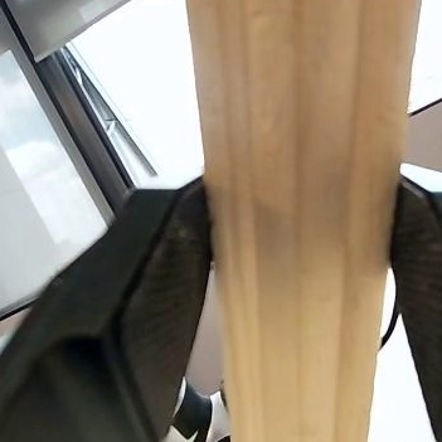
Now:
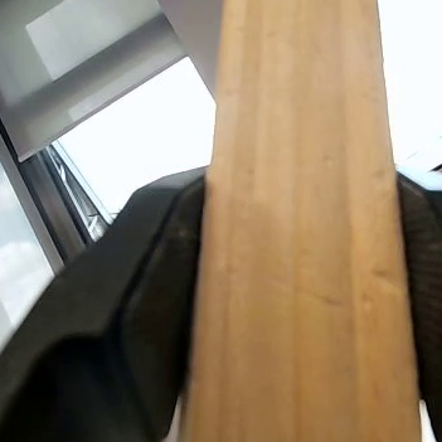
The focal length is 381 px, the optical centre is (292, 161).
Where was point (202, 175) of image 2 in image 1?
on the gripper
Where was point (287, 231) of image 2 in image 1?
moved
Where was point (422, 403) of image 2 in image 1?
on the gripper
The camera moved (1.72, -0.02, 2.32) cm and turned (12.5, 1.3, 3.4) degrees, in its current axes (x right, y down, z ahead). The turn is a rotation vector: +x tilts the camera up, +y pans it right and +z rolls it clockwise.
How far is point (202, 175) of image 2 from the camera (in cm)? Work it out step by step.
Match in image 1: it moves with the camera, so can't triangulate
Estimated depth ≈ 8.4 cm
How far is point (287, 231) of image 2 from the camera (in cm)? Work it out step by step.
Match in image 1: it moved, so can't triangulate
Estimated depth ≈ 7.7 cm
